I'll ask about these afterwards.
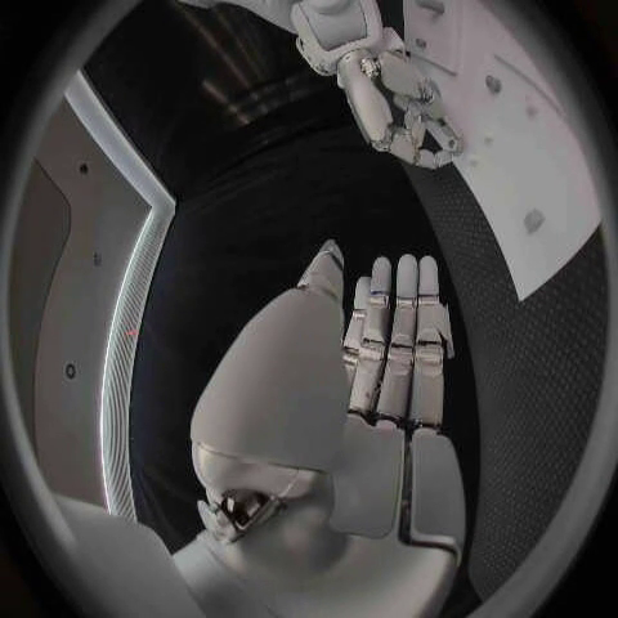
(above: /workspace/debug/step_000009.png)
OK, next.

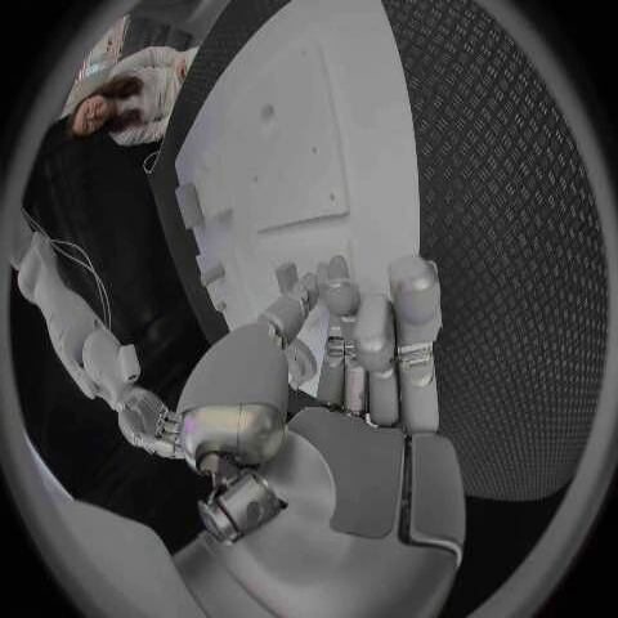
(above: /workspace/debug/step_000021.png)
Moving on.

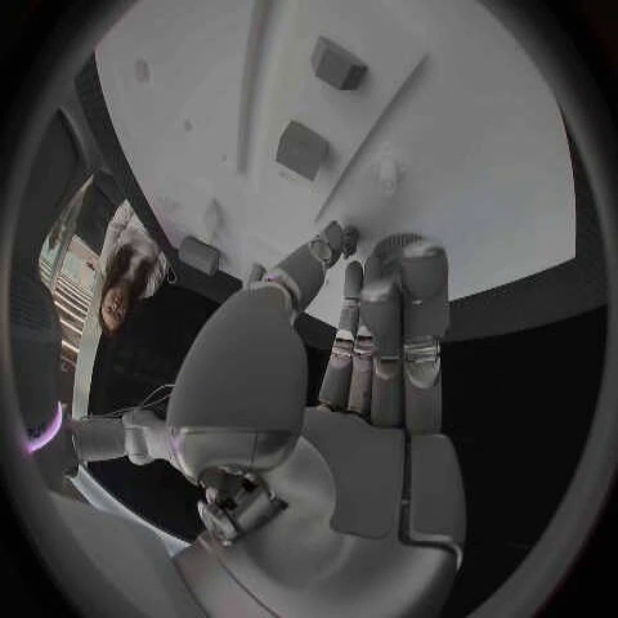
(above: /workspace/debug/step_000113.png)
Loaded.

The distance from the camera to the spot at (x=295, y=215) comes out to 133 mm.
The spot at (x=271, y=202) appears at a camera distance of 130 mm.
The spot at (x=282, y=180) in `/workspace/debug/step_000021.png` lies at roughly 132 mm from the camera.
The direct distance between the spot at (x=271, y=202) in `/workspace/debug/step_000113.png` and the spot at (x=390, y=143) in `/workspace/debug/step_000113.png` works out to 95 mm.
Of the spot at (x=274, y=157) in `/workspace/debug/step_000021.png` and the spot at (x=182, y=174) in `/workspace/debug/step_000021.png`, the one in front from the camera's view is the spot at (x=274, y=157) in `/workspace/debug/step_000021.png`.
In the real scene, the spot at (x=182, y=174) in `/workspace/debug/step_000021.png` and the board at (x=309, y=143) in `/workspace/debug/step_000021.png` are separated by 290 mm, point to point.
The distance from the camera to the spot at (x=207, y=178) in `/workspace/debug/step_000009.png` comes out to 1233 mm.
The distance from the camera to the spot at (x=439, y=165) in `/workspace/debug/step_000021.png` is 77 mm.
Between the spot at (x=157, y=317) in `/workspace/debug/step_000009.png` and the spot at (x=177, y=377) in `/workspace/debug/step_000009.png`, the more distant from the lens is the spot at (x=157, y=317) in `/workspace/debug/step_000009.png`.
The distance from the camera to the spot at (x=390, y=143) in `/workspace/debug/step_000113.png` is 71 mm.
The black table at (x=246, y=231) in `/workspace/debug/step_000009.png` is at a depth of 788 mm.
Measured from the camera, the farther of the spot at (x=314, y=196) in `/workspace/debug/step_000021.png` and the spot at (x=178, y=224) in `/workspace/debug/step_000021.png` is the spot at (x=178, y=224) in `/workspace/debug/step_000021.png`.
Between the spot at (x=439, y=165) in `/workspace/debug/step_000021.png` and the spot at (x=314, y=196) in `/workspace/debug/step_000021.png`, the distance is 90 mm.
